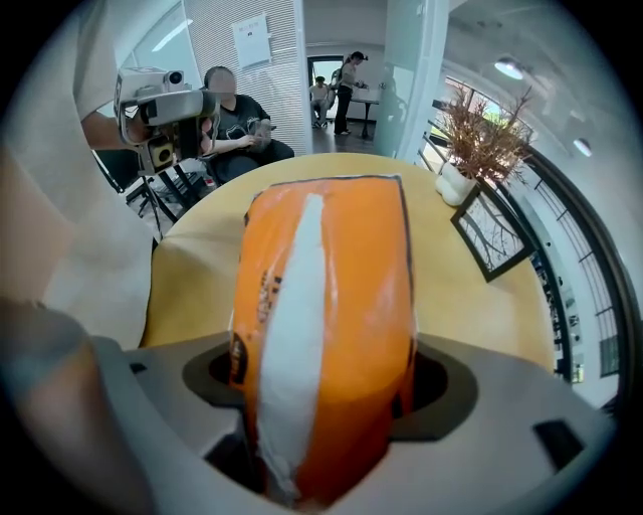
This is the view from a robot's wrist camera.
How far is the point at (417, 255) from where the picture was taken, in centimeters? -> 21.2 centimetres.
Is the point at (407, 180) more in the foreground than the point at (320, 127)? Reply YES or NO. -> YES.
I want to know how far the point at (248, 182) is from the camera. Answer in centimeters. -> 35.1 centimetres.
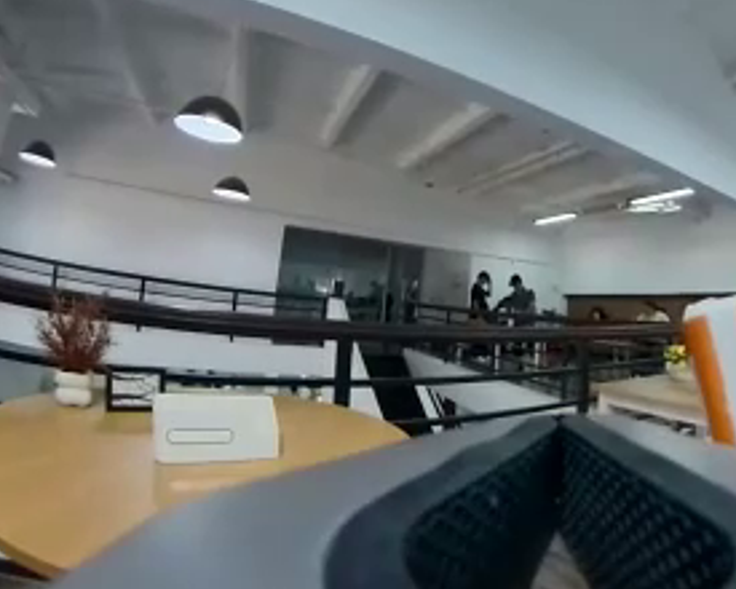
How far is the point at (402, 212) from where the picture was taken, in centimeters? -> 677.8 centimetres.
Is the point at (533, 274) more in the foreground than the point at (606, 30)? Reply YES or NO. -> NO.
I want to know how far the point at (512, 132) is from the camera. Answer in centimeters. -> 459.7 centimetres.
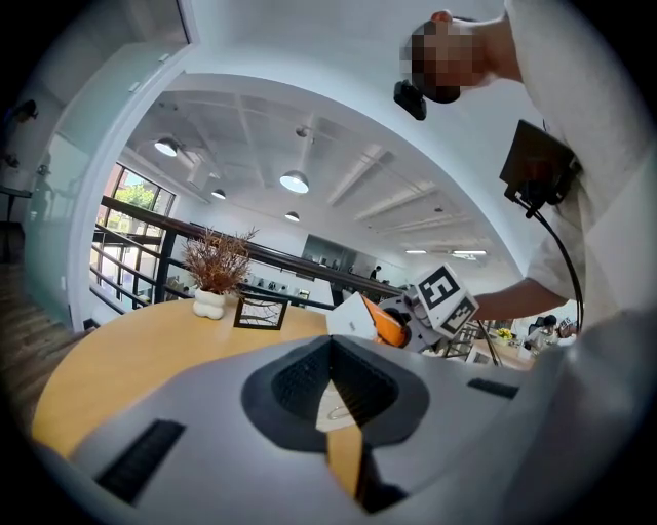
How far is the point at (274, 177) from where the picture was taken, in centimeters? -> 455.8 centimetres.
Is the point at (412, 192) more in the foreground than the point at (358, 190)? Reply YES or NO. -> YES.
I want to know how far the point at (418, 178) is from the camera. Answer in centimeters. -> 289.8 centimetres.
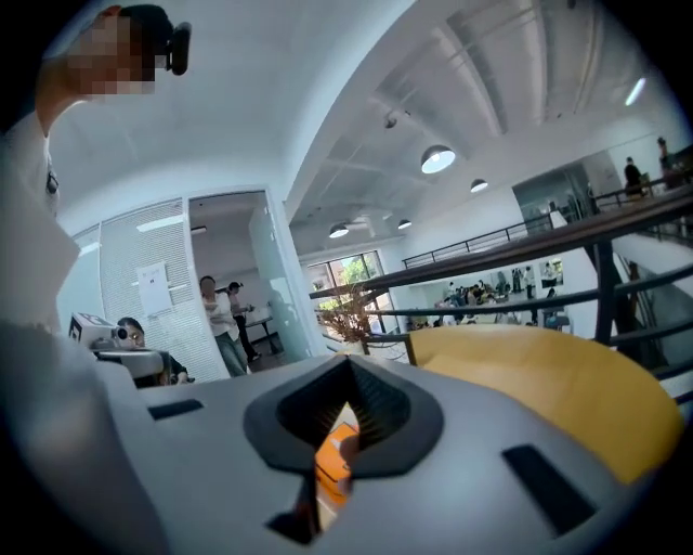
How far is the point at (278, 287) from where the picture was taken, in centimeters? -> 189.2 centimetres.
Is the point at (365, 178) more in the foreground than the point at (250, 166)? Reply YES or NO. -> NO.
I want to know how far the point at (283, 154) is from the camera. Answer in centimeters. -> 163.2 centimetres.
